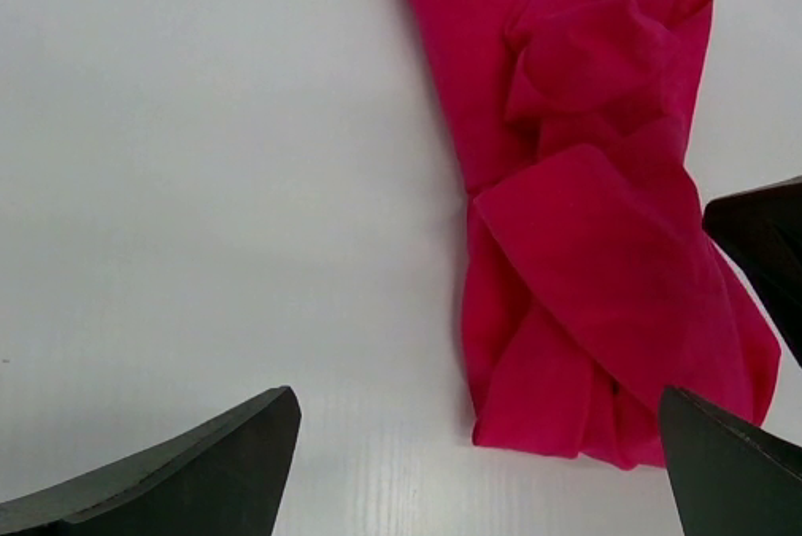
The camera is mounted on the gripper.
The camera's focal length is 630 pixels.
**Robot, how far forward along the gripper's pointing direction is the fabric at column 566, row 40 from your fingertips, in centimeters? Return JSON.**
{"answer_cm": 19.7}

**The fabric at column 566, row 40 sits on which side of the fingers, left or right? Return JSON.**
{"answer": "right"}

